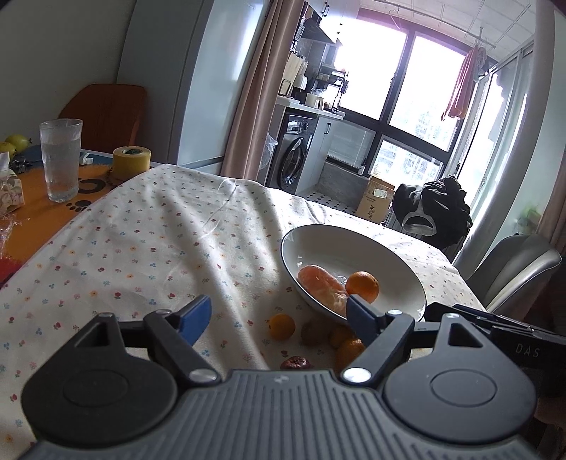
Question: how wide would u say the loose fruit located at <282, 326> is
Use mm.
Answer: 27 mm

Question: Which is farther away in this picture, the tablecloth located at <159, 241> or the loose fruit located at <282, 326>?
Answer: the tablecloth

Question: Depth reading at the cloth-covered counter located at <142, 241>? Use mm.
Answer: 301 mm

